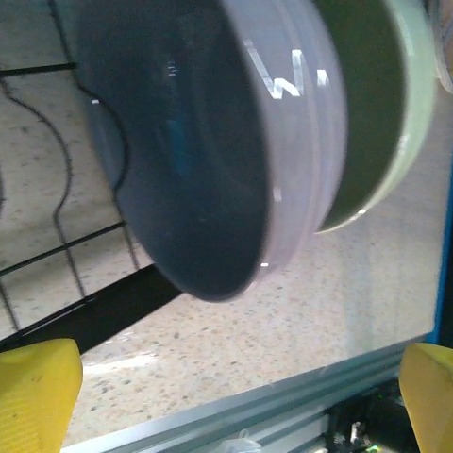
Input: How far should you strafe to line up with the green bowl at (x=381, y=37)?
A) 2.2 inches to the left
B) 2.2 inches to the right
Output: B) 2.2 inches to the right
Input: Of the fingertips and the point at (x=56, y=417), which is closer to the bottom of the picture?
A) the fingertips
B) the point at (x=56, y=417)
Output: B) the point at (x=56, y=417)
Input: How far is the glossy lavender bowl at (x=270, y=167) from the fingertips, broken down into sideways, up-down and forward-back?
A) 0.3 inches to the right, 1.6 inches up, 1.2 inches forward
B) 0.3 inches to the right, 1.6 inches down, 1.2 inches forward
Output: A) 0.3 inches to the right, 1.6 inches up, 1.2 inches forward
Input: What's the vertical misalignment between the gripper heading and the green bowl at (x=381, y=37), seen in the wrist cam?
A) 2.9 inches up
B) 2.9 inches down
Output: A) 2.9 inches up
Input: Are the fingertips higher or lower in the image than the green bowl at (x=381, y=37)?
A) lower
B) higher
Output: A) lower
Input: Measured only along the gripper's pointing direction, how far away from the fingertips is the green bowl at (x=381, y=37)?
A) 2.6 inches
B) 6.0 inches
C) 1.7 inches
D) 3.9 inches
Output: D) 3.9 inches
